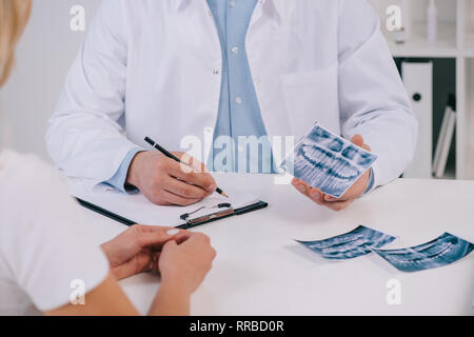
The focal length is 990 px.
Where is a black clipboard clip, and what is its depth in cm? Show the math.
Position in the image: (203, 207)
Endpoints: (179, 217), (231, 204)
Size in pixels = √((231 - 179)² + (217 - 204)²) = 54 px
Physical size ≈ 8.5 cm
Distance from the camera = focal length · physical size / size in pixels = 990 · 8.5 / 54 = 155.8 cm
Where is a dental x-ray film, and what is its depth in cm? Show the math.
Position in the image: (349, 243)
Endpoints: (297, 241), (394, 237)
Size in pixels = √((394 - 297)² + (241 - 237)²) = 97 px
Physical size ≈ 14.7 cm
Distance from the camera = focal length · physical size / size in pixels = 990 · 14.7 / 97 = 150.0 cm
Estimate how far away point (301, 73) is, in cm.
201.8
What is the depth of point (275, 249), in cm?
150.0
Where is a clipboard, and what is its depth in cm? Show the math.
Position in the image: (184, 224)
Endpoints: (79, 203), (264, 207)
Size in pixels = √((264 - 79)² + (207 - 203)²) = 185 px
Physical size ≈ 29.8 cm
Distance from the camera = focal length · physical size / size in pixels = 990 · 29.8 / 185 = 159.5 cm
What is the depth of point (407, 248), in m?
1.50
